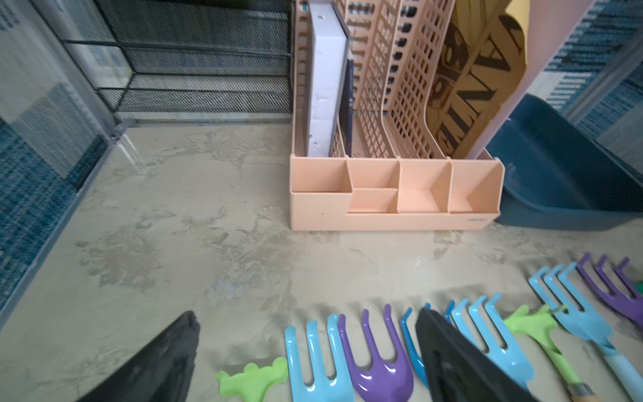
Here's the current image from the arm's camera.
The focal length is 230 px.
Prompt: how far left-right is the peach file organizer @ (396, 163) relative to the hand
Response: It's 0.13 m to the right.

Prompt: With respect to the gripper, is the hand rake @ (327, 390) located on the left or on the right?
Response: I'm going with right.

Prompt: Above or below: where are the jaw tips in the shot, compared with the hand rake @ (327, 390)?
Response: In the shot, the jaw tips are above the hand rake @ (327, 390).

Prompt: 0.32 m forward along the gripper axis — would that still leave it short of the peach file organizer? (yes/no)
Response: no

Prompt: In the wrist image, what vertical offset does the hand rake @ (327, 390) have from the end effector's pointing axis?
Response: A correction of 0.19 m down.

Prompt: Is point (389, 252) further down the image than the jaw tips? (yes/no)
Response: No.

